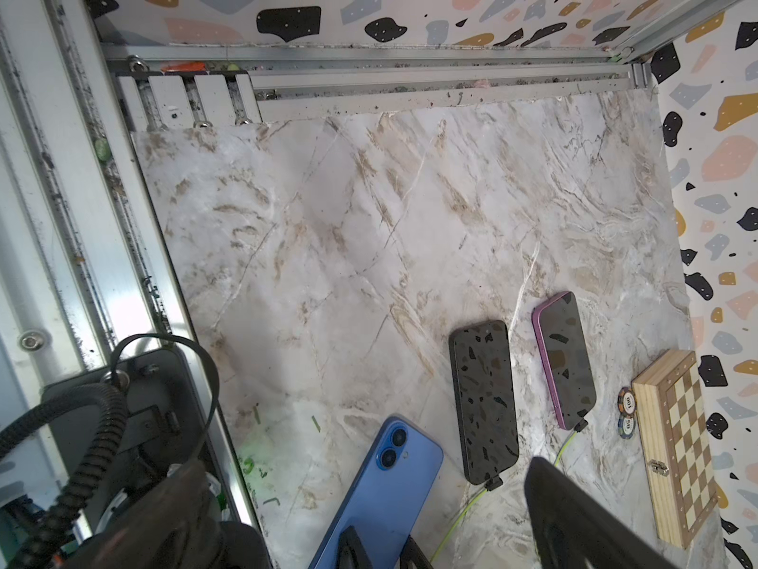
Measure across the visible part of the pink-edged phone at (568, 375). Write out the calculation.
True span: about 14.8 cm
Edges: (551, 297), (579, 421)
Span in the image = sqrt((579 - 551)^2 + (421 - 297)^2) = 127 px
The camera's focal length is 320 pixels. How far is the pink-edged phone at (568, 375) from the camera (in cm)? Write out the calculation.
Depth = focal length * true span / span in the image = 320 * 14.8 / 127 = 37.3 cm
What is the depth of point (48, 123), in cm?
18.4
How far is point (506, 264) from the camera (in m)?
0.344
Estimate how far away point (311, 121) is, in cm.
25.3
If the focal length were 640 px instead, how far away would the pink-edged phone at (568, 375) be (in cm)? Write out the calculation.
Depth = focal length * true span / span in the image = 640 * 14.8 / 127 = 74.6 cm
